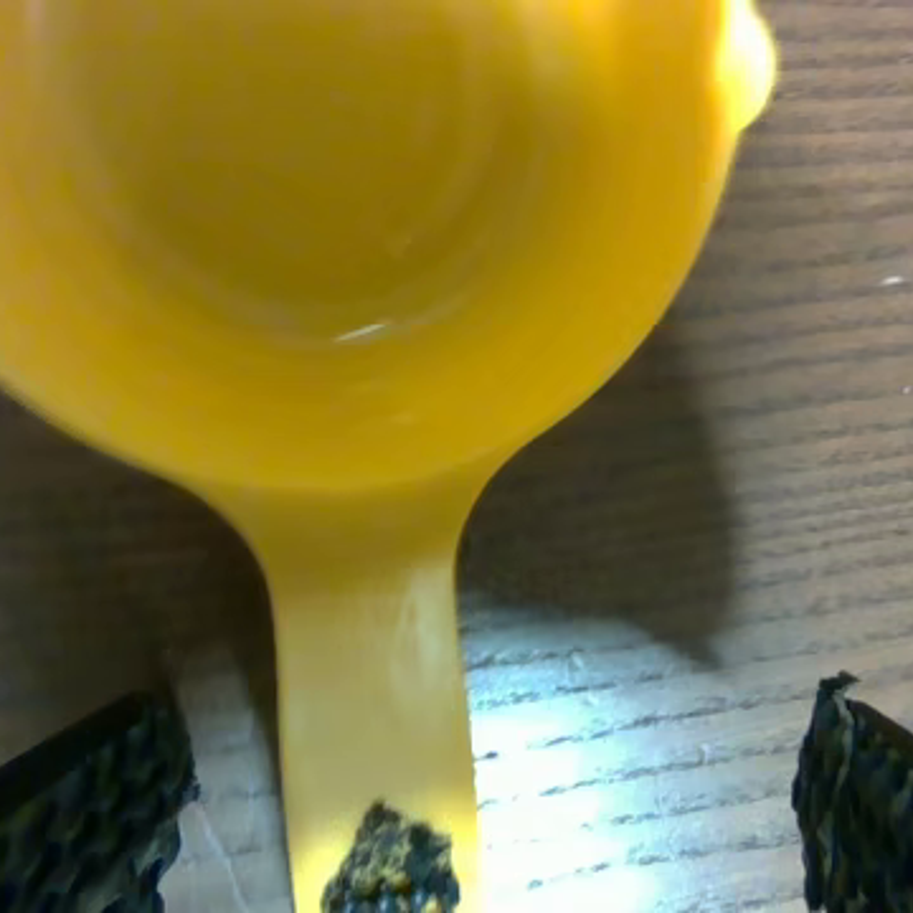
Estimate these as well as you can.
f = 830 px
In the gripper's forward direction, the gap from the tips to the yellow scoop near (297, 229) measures 2 centimeters.
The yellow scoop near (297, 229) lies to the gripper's left.
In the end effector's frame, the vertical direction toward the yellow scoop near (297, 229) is up.
